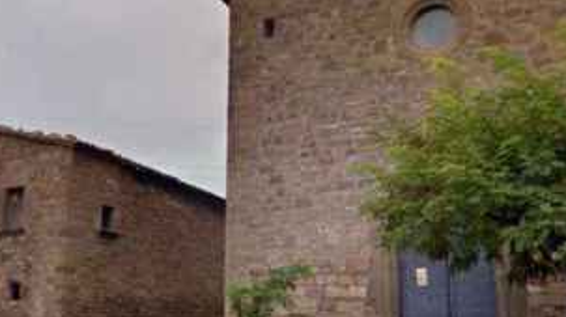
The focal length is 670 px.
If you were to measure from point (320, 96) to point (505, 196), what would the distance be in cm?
645

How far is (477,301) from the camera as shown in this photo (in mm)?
10088

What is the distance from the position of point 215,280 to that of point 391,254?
10215 mm

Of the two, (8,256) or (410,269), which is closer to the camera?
(410,269)

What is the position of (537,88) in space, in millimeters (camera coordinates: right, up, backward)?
(2496, 695, -6312)

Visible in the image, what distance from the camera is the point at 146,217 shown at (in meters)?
17.7

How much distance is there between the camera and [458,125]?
6.75 metres

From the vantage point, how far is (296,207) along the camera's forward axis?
38.5 ft

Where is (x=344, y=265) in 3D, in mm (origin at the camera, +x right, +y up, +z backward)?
(1027, -1766, -11055)

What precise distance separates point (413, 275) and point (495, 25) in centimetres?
432

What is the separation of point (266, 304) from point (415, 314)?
282cm

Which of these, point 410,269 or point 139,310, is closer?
point 410,269

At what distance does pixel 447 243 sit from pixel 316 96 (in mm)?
5779

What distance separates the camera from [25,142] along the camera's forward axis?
16.2 meters

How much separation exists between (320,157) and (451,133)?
196 inches

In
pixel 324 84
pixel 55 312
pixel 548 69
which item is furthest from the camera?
pixel 55 312

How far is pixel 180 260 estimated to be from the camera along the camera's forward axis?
18715 millimetres

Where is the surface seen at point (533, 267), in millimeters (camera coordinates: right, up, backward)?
(2538, -1119, -6529)

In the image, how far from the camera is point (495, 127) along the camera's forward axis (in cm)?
649

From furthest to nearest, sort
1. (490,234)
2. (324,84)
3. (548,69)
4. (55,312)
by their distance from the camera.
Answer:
1. (55,312)
2. (324,84)
3. (548,69)
4. (490,234)

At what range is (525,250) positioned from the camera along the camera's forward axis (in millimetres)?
6051

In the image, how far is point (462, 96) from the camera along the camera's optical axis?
7.49 meters
